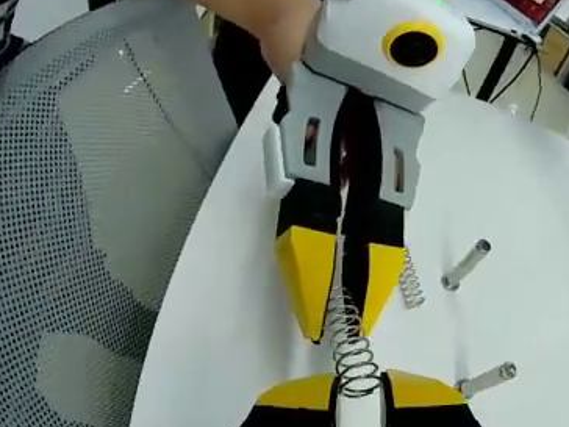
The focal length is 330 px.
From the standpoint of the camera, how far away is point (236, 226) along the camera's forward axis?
0.275 meters

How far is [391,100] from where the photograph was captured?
16.3 cm

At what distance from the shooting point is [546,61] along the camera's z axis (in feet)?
10.739

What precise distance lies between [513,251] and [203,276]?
0.975 feet

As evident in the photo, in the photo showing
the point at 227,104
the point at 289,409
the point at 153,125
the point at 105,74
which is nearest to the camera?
the point at 289,409

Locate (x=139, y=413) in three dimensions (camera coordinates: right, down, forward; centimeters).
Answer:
(-10.1, 12.5, 17.2)

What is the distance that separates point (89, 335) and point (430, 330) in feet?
0.821

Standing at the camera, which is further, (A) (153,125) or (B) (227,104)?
(B) (227,104)

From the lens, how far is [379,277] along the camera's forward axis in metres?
0.143

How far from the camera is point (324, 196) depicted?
14.4 centimetres

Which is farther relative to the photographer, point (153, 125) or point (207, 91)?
point (207, 91)

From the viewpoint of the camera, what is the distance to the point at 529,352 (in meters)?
0.206

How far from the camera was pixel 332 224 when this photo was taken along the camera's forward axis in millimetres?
142

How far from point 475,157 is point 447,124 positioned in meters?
0.072

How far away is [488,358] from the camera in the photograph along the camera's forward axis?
205mm

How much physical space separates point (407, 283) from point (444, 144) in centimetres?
23.2

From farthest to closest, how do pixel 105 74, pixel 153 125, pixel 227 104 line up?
pixel 227 104
pixel 153 125
pixel 105 74

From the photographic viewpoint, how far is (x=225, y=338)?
0.212 meters

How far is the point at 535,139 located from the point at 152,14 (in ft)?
1.935

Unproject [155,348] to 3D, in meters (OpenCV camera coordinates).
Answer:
(-0.093, 0.089, 0.203)

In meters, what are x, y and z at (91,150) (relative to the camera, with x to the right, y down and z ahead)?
(-0.140, -0.045, 0.206)

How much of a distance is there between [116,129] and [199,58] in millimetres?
124

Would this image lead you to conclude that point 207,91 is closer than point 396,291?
No
